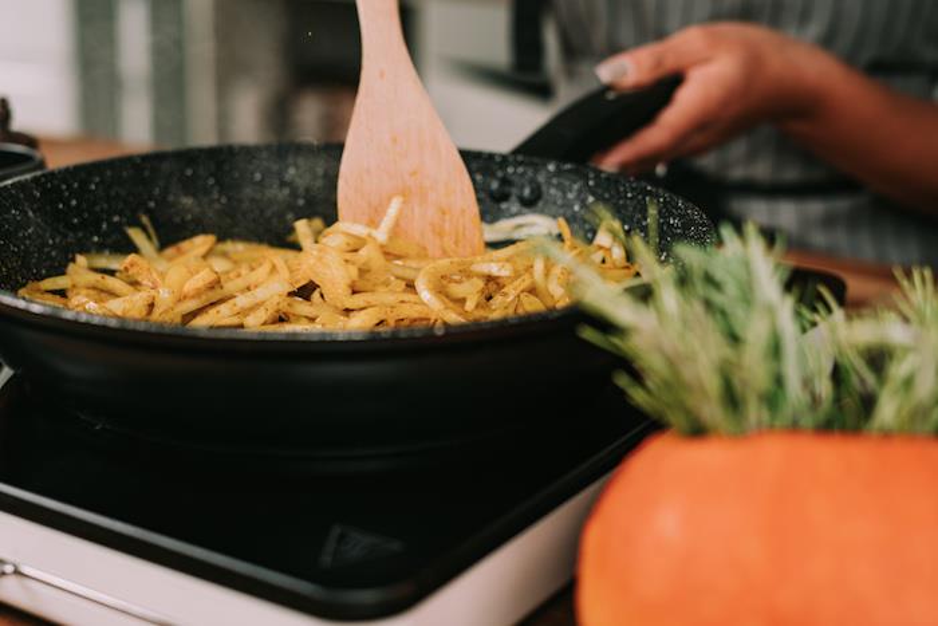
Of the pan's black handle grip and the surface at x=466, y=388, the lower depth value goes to the surface at x=466, y=388.
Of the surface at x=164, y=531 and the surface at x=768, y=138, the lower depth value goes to the surface at x=164, y=531.
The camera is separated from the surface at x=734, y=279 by 455 millimetres.
